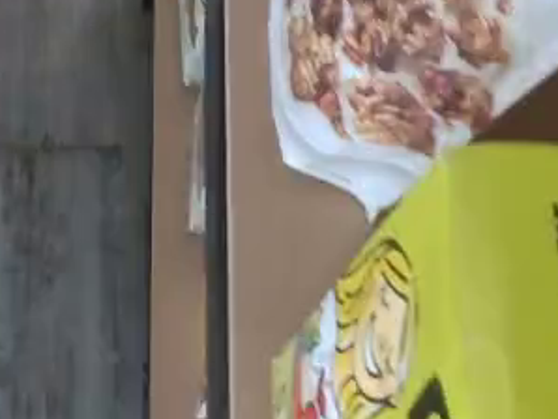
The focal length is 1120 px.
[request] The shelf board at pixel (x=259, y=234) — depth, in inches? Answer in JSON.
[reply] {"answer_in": 14.2}
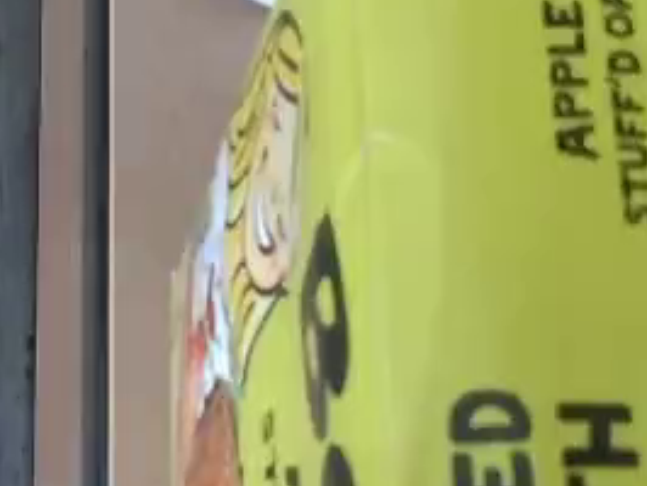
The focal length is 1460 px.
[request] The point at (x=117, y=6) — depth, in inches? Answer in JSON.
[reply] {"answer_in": 12.2}
